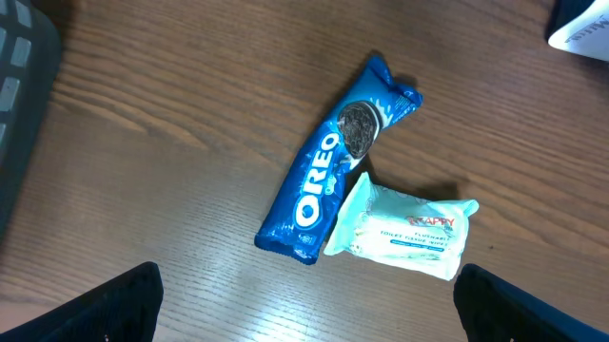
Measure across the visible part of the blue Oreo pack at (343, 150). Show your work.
True size ≈ 18.8 cm
Edge pixels: (276, 252), (392, 78)
Size in pixels = sqrt((392 - 276)^2 + (252 - 78)^2) = 209 px
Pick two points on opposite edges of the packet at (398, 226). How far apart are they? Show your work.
True size ≈ 11.2 cm
Edge pixels: (338, 211), (465, 243)
Size in pixels = sqrt((465 - 338)^2 + (243 - 211)^2) = 131 px
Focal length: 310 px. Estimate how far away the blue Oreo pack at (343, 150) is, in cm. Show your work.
Distance = focal length * true size / size in pixels = 310 * 18.8 / 209 = 27.9 cm
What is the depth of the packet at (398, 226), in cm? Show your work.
Distance = focal length * true size / size in pixels = 310 * 11.2 / 131 = 26.5 cm
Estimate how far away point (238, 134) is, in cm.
29.1
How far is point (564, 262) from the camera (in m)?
0.30
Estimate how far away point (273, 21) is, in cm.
28.5
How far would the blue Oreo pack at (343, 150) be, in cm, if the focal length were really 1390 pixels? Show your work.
Distance = focal length * true size / size in pixels = 1390 * 18.8 / 209 = 125.0 cm
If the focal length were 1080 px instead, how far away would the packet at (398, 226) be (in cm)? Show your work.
Distance = focal length * true size / size in pixels = 1080 * 11.2 / 131 = 92.3 cm
